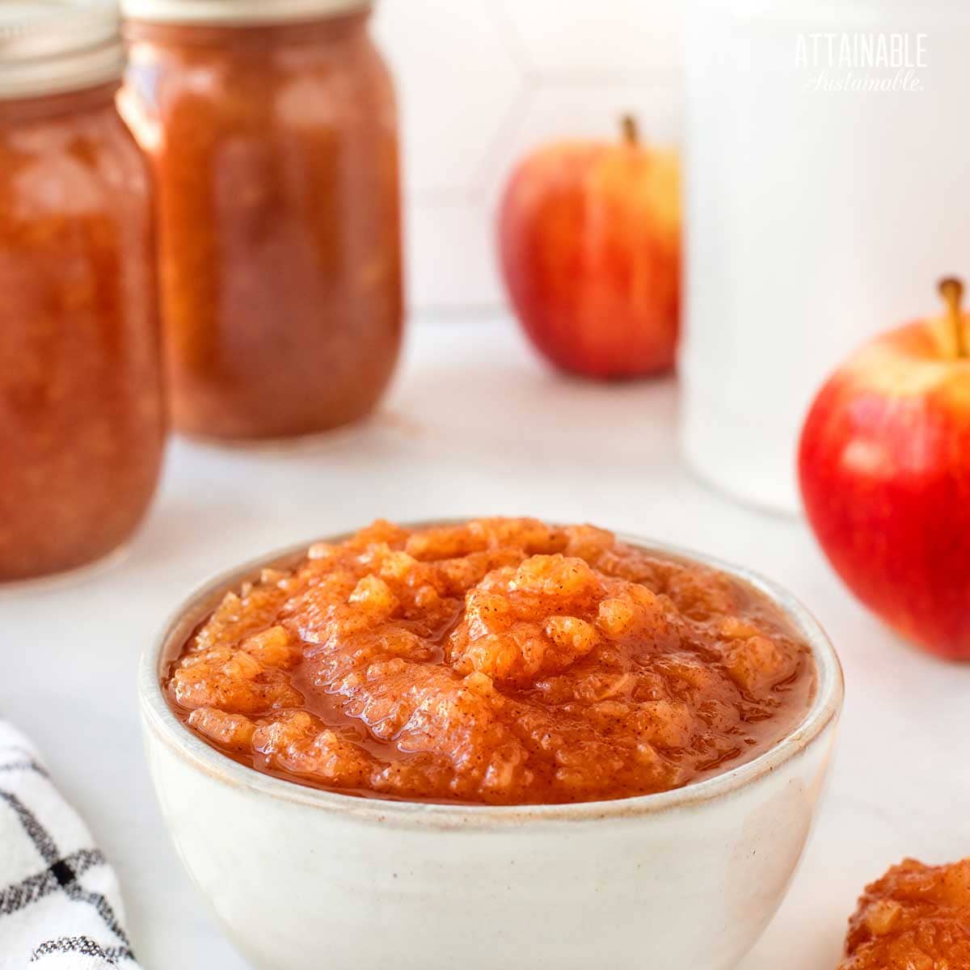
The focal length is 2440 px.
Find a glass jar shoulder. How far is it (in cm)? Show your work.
Location: (251, 86)
Edge pixels: (127, 87), (389, 83)
Size in the image = √((389 − 127)² + (87 − 83)²) = 262 px
True size ≈ 7.1 cm
Distance = focal length × true size ÷ size in the image = 2440 × 7.1 ÷ 262 = 66.1 cm
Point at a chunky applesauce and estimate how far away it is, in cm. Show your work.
Location: (494, 669)
Edge pixels: (169, 669), (814, 669)
Size in the image = 814 − 169 = 645 px
True size ≈ 12.1 cm
Distance = focal length × true size ÷ size in the image = 2440 × 12.1 ÷ 645 = 45.8 cm
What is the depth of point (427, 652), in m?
0.463
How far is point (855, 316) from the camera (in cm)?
62.8
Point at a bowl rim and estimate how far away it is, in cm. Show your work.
Location: (477, 813)
Edge pixels: (142, 711), (836, 716)
Size in the image = √((836 − 142)² + (716 − 711)²) = 694 px
True size ≈ 12.5 cm
Distance = focal length × true size ÷ size in the image = 2440 × 12.5 ÷ 694 = 43.9 cm
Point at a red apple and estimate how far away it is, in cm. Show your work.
Location: (596, 254)
Edge pixels: (582, 141), (609, 377)
Size in the image = √((609 − 582)² + (377 − 141)²) = 238 px
True size ≈ 7.2 cm
Distance = focal length × true size ÷ size in the image = 2440 × 7.2 ÷ 238 = 73.8 cm
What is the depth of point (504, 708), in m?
0.443
